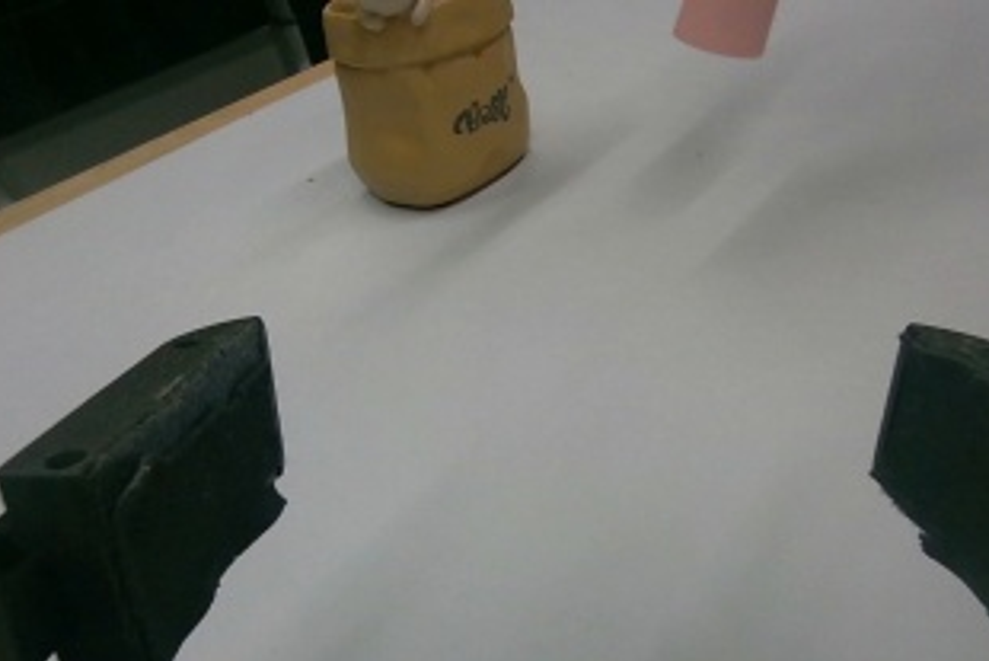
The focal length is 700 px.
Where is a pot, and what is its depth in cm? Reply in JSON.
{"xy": [432, 97], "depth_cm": 27.4}
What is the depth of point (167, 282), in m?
0.295
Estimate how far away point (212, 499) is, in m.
0.078
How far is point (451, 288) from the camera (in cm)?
25.8
